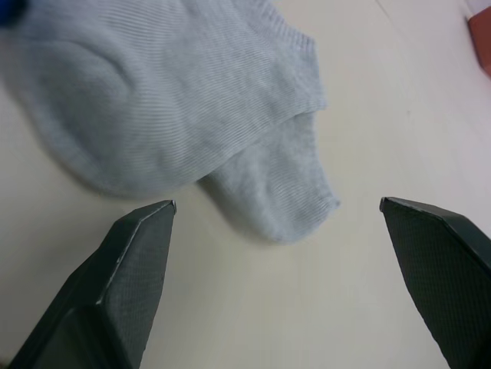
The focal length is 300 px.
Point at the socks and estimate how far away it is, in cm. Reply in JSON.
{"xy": [177, 115], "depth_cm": 10.9}
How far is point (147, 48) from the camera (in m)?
0.105
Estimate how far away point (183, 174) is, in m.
0.110
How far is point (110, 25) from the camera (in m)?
0.098
